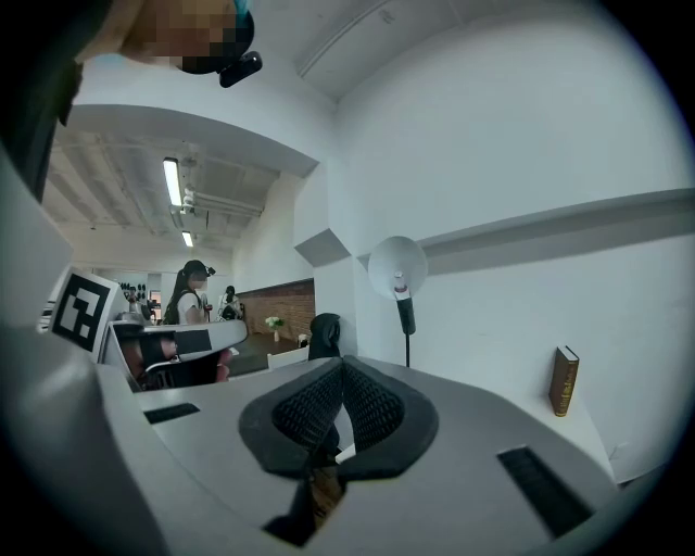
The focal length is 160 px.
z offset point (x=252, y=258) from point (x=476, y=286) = 234.9 centimetres
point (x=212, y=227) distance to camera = 357.5 centimetres
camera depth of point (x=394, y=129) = 74.3 centimetres
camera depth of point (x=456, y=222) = 55.2 centimetres
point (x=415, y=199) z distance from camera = 67.8 centimetres
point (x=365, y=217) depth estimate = 89.0 centimetres
